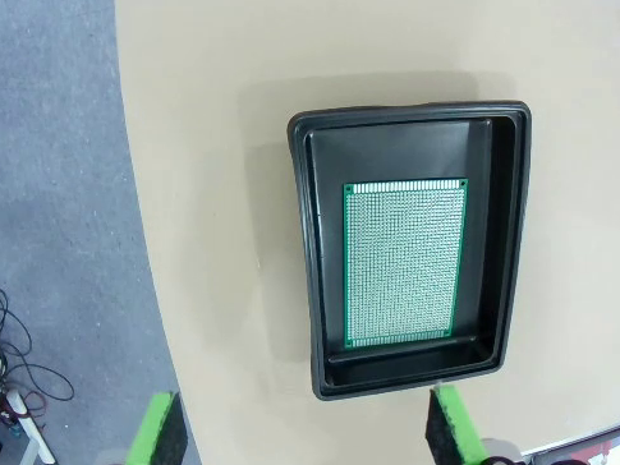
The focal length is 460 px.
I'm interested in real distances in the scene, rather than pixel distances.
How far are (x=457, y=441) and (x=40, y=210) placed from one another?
1275 millimetres

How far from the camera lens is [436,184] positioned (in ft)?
0.912

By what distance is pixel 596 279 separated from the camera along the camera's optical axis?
0.325 meters

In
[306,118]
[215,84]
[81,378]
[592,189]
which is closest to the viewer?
[306,118]

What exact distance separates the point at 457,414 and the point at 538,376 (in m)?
0.302

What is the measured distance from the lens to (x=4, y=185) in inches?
42.15

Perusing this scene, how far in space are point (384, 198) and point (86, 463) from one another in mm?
1793

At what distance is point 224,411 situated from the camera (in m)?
0.338

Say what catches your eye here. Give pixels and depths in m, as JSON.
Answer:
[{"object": "filled tray", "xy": [513, 252], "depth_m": 0.273}]

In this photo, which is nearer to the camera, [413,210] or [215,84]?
[215,84]

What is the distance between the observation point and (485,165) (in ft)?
0.904

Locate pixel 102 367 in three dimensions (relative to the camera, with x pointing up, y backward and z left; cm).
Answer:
(-42.6, -132.7, 66.4)

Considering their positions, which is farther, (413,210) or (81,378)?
(81,378)

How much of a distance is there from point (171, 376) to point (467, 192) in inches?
50.97

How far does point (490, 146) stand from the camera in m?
0.270

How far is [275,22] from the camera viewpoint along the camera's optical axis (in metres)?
0.237

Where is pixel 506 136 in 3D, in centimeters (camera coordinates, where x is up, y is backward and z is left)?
(5.8, -25.2, -11.6)

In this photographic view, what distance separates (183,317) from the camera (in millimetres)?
302
